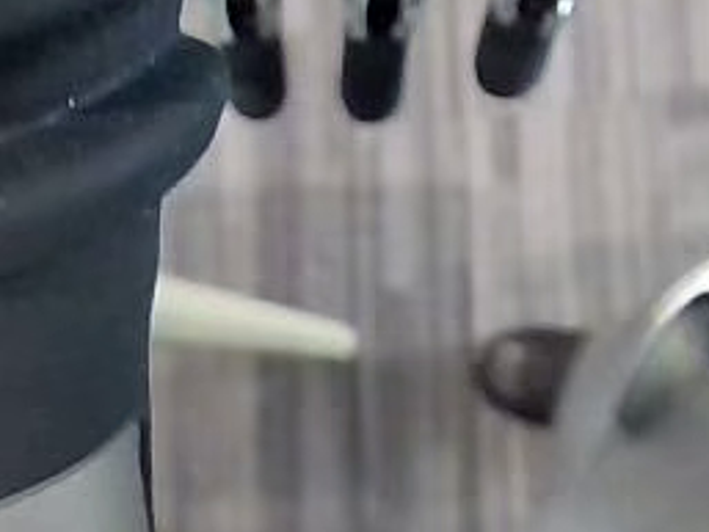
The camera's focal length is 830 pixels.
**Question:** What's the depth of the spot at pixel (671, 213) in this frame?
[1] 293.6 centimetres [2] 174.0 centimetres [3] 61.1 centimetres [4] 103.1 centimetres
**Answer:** 3

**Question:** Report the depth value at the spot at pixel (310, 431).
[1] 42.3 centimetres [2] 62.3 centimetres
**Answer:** 2

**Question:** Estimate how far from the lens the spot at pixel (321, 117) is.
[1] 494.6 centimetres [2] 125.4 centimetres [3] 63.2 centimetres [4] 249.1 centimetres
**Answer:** 3

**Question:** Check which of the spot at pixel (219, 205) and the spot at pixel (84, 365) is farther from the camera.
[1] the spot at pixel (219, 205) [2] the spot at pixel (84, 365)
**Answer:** 1

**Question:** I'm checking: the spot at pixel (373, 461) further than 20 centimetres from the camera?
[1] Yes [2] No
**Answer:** 1

